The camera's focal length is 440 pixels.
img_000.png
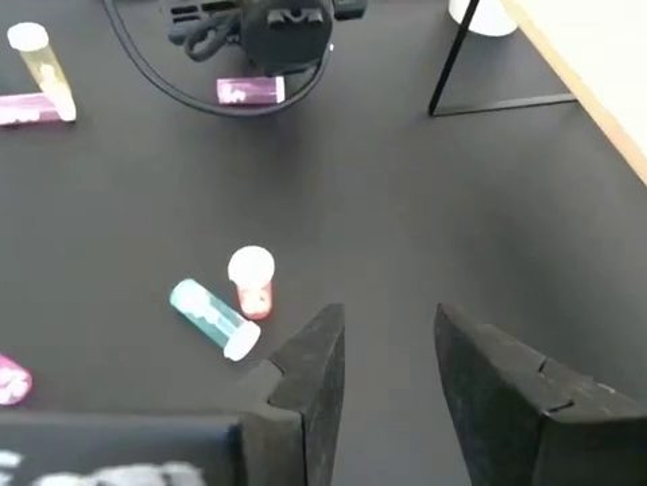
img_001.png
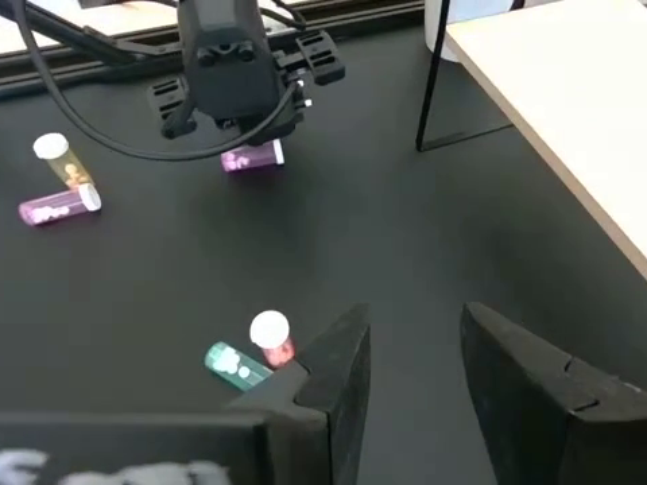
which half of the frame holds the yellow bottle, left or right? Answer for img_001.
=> left
